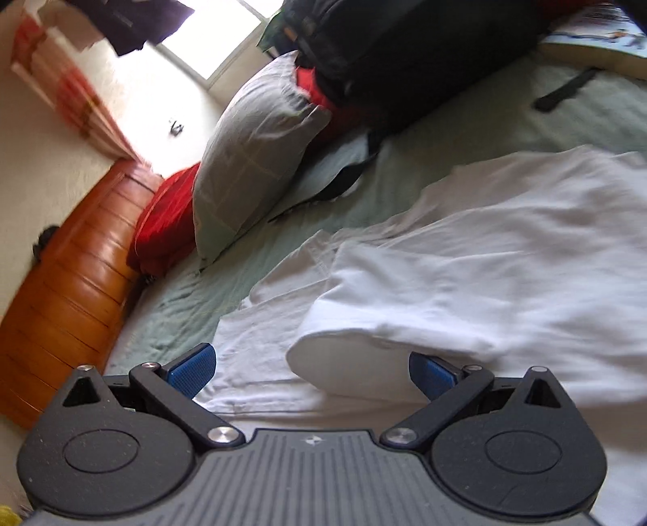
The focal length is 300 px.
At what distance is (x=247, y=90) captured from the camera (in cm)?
67.1

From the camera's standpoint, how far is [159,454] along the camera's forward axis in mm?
47

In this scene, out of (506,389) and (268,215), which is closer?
(506,389)

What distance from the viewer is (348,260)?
25.7 centimetres

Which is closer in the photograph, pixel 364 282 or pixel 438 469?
pixel 438 469

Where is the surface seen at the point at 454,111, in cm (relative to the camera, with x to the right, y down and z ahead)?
(17.6, -20.7, 30.4)

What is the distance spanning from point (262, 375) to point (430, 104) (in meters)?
0.390

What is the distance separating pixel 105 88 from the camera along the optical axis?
1.412 metres

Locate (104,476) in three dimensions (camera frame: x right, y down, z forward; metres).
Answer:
(-0.039, 0.037, 0.037)

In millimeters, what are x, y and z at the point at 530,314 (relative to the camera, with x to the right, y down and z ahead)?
(116, 19, 129)

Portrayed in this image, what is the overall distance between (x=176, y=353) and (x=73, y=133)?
1.681 m

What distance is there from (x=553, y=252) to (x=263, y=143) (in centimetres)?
48.0

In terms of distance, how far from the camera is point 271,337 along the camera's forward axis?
0.294m

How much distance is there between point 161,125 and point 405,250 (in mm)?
2184

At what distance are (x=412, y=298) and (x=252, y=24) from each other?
8.158 ft

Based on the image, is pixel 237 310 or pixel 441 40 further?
pixel 237 310

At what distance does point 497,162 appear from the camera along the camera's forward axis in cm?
19.8

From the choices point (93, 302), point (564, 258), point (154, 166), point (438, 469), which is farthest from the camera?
point (154, 166)

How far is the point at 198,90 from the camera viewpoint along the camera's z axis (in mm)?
2100

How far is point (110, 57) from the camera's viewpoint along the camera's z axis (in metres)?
1.441

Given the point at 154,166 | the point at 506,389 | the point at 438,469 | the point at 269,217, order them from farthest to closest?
the point at 154,166 > the point at 269,217 > the point at 506,389 > the point at 438,469

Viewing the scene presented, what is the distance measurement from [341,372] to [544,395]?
125 mm

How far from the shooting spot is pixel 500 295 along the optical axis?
0.149m
